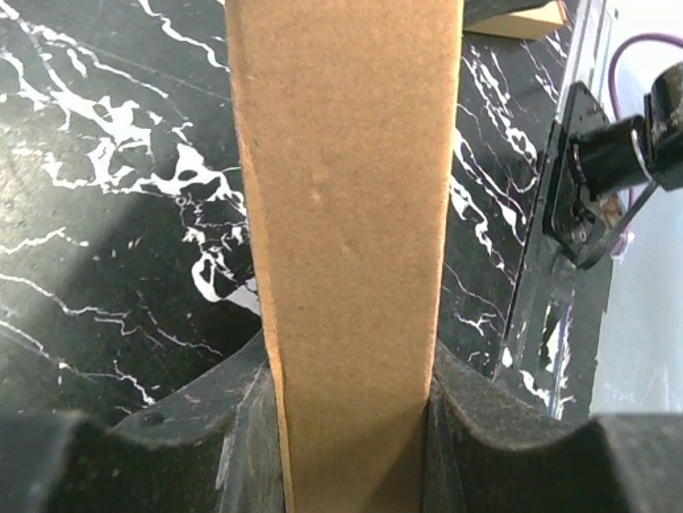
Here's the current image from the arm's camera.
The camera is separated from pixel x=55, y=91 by 21.2 cm.
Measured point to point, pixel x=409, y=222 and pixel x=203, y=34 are 22.4 cm apart.
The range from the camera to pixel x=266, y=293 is 9.0 cm.
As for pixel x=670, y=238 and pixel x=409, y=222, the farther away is pixel x=670, y=238.
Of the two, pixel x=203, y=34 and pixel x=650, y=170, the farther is pixel x=650, y=170.
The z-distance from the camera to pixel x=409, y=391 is 9.7 cm.
